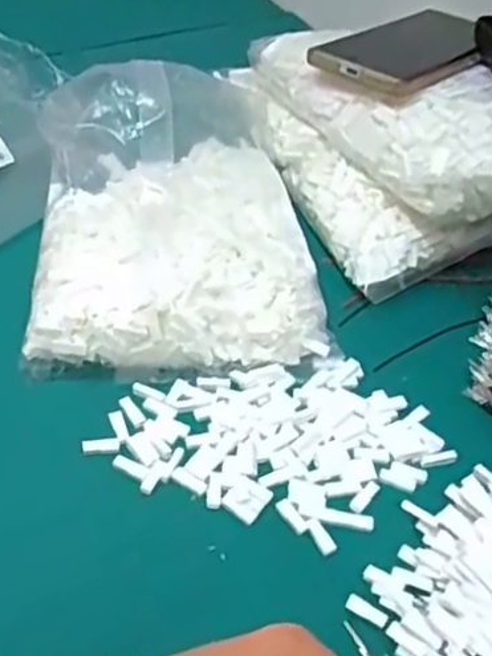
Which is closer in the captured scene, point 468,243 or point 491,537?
point 491,537

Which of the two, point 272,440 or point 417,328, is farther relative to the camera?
point 417,328

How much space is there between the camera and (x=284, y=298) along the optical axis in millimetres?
470

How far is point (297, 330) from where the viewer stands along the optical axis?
0.469 m

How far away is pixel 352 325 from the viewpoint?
1.656ft

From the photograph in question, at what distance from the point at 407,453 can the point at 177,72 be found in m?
0.300

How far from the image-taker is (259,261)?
474mm

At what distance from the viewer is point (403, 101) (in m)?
0.514

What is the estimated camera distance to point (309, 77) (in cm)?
55.0

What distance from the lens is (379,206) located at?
1.738 ft

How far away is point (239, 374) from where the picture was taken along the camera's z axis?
45.7cm

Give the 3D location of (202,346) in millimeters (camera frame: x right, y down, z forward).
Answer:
(-25, 10, 442)

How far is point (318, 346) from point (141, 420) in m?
0.118

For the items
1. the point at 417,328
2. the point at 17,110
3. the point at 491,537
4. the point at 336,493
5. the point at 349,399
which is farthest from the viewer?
the point at 17,110

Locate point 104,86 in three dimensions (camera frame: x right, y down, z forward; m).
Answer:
(-0.093, -0.158, 0.506)

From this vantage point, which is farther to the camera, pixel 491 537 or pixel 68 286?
pixel 68 286

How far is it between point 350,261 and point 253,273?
0.275 feet

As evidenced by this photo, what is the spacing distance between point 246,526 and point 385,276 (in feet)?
0.650

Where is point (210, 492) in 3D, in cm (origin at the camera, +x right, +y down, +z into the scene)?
(-1.9, 8.4, 40.2)

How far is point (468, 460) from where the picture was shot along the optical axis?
1.442 ft

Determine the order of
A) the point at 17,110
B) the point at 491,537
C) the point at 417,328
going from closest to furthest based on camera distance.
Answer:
the point at 491,537 < the point at 417,328 < the point at 17,110

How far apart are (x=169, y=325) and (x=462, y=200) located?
19.7 cm

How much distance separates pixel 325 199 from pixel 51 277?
0.204 m
